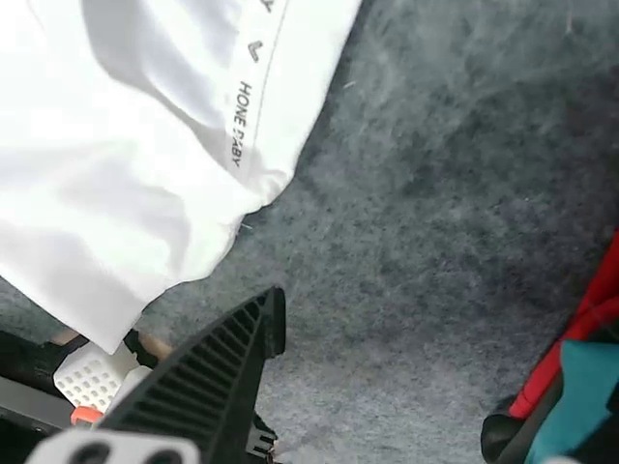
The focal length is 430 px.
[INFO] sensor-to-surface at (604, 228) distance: 13.8 cm
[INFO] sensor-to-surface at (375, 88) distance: 12.5 cm
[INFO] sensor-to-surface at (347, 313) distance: 18.7 cm
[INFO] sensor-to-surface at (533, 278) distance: 15.6 cm
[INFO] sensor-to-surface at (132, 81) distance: 13.8 cm
